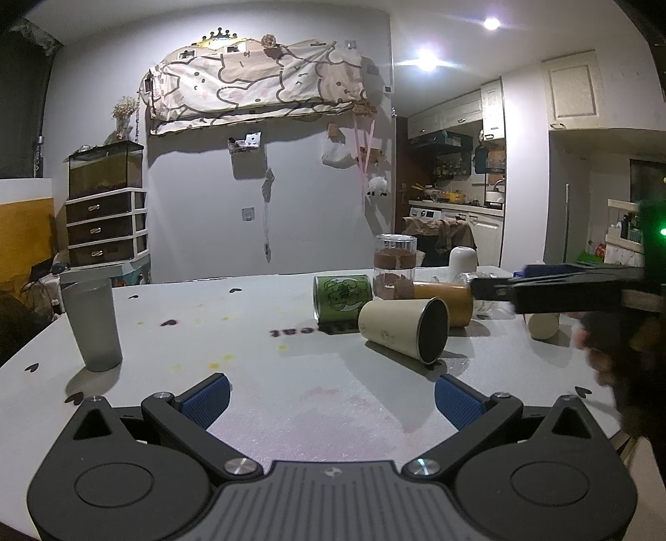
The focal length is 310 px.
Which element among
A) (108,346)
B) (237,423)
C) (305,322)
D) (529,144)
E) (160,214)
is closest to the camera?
(237,423)

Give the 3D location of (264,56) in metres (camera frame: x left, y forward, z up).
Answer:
(0.295, 1.014, 1.078)

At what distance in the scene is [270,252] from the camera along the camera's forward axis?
1343 millimetres

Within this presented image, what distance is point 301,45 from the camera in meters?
1.034

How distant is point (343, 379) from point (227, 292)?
39.1 cm

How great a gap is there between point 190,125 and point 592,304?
1387 millimetres

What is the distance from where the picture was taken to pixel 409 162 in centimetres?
334.3

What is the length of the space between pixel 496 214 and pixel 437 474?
2423mm

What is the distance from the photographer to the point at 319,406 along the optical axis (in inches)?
11.69

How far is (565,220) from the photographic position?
1.442 metres

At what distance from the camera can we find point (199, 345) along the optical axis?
1.356 feet

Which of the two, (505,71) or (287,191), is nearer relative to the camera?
(287,191)

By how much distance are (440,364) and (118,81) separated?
5.426 ft

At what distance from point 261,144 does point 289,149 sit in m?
0.121

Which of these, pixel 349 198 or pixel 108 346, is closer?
pixel 108 346

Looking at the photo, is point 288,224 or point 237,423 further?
point 288,224

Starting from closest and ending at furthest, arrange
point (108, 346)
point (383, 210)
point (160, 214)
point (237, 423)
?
point (237, 423)
point (108, 346)
point (160, 214)
point (383, 210)

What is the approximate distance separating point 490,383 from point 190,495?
1.163 feet

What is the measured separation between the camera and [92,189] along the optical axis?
2.963ft

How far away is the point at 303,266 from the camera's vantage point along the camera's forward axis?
1393 mm

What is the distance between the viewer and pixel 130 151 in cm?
93.0

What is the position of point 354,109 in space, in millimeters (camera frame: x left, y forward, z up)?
(-95, 1166, 849)

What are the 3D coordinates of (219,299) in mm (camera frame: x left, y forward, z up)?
(226, 600, 9)
